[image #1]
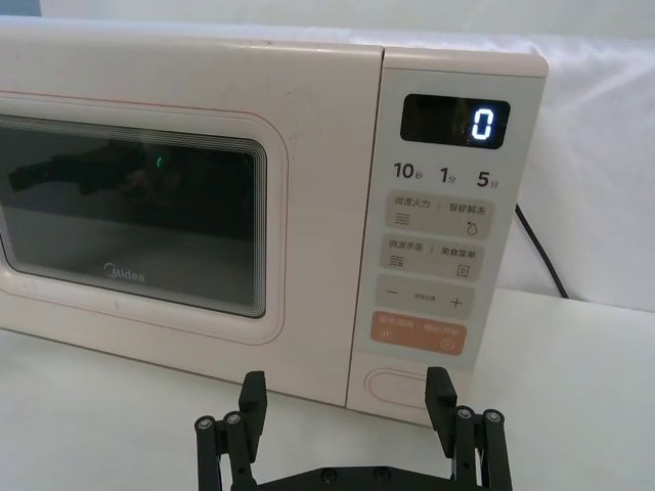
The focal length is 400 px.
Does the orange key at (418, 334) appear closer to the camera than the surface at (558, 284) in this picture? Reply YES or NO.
YES

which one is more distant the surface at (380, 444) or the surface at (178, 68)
Of the surface at (380, 444) and the surface at (178, 68), the one with the larger depth is the surface at (380, 444).

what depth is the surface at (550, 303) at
Relative to the camera, the surface at (550, 303) sits at a depth of 493 millimeters.

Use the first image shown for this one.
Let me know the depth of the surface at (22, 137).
The picture puts the surface at (22, 137) at a depth of 276 millimeters.

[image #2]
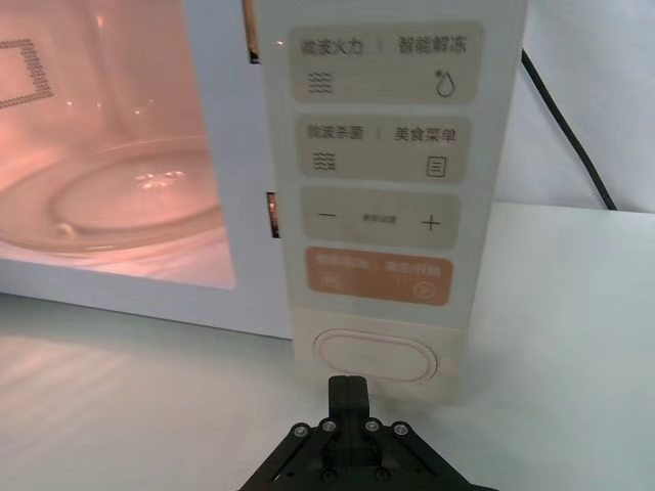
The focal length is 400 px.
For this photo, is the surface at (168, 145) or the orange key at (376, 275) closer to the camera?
Of the surface at (168, 145) and the orange key at (376, 275), the shallower in depth is the orange key at (376, 275).

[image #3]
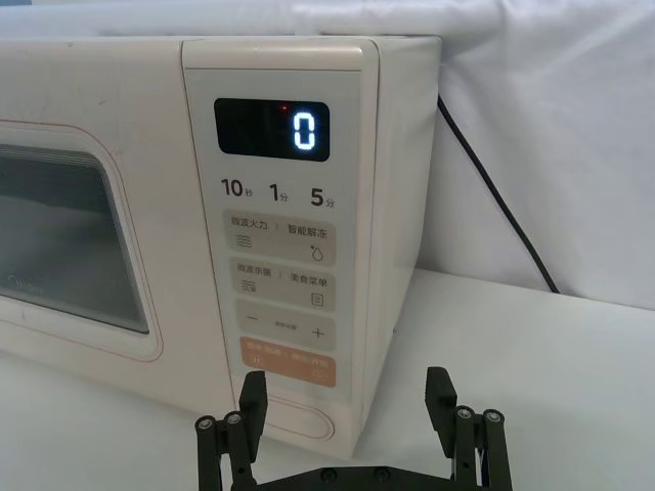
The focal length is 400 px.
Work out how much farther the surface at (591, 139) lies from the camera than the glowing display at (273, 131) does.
Seen from the camera, the surface at (591, 139) lies further off than the glowing display at (273, 131) by about 188 millimeters.

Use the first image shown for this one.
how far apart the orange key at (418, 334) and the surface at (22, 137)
The estimated distance from the surface at (22, 137) to the orange key at (418, 334) is 302 millimeters.

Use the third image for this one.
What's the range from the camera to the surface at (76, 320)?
As far as I can tell, the surface at (76, 320) is 294 millimeters from the camera.

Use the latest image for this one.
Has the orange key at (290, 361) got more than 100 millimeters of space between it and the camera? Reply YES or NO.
YES

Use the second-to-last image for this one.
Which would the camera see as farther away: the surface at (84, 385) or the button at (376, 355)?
As for the surface at (84, 385) and the button at (376, 355), the farther away is the surface at (84, 385).

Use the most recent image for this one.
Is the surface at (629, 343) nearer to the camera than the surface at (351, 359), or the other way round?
Between the surface at (351, 359) and the surface at (629, 343), the one that comes first in depth is the surface at (351, 359).

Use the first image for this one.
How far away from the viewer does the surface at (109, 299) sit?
From the lens, the surface at (109, 299) is about 311 millimeters away.

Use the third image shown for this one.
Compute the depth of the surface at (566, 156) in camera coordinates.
Seen from the camera, the surface at (566, 156) lies at a depth of 376 millimeters.

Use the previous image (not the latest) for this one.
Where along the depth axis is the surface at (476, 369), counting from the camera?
In camera coordinates, the surface at (476, 369) has a depth of 232 millimeters.

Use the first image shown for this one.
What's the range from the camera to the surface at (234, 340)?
Relative to the camera, the surface at (234, 340) sits at a depth of 298 millimeters.

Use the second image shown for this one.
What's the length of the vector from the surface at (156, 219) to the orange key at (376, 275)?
Going straight from the surface at (156, 219) to the orange key at (376, 275) covers 201 millimeters.

